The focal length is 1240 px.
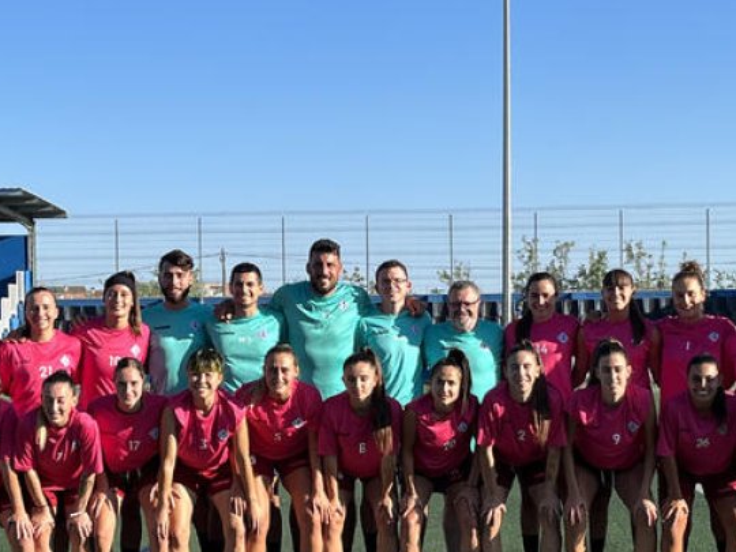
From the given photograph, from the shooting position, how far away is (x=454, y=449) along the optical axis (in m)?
6.12

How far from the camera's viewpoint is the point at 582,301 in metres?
28.0

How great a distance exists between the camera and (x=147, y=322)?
662cm

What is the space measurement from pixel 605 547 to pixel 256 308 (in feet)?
8.46

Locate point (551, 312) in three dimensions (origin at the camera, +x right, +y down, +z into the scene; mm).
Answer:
(994, 198, 6754)

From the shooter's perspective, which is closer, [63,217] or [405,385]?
[405,385]

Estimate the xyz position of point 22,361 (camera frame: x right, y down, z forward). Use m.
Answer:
(-1.73, 0.43, 6.22)

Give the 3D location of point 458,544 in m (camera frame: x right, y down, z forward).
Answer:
(0.43, 1.29, 6.03)

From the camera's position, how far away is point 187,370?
6.09 meters

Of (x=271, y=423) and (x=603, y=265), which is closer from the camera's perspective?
(x=271, y=423)

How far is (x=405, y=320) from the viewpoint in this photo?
22.0 feet

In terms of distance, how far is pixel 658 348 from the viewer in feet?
21.9

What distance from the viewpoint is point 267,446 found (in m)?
6.11

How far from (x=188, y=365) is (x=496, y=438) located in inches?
60.7

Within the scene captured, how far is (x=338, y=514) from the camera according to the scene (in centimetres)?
605

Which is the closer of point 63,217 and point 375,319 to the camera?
point 375,319

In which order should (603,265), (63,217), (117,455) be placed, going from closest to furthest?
(117,455) < (63,217) < (603,265)

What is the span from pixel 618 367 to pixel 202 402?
1973 mm

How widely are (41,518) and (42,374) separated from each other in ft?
2.58

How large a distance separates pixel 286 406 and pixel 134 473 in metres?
0.81

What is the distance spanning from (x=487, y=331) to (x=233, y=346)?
4.48ft

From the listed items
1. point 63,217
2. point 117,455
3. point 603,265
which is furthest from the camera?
point 603,265

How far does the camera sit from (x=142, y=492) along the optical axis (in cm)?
601
